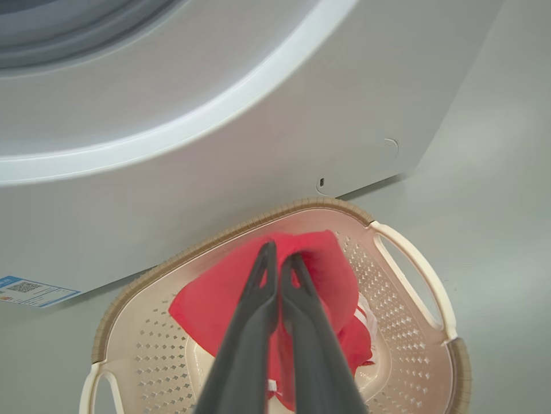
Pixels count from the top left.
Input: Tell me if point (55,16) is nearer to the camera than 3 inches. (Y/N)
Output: N
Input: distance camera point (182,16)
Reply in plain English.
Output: 6 inches, roughly.
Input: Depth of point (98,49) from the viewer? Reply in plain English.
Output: Looks like 6 inches.
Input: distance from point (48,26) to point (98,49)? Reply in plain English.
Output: Somewhere around 1 inch.
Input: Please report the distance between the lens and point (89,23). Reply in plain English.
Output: Roughly 6 inches.
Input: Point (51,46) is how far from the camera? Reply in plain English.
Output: I'd say 6 inches.
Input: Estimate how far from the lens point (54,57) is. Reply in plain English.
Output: 6 inches from the camera.
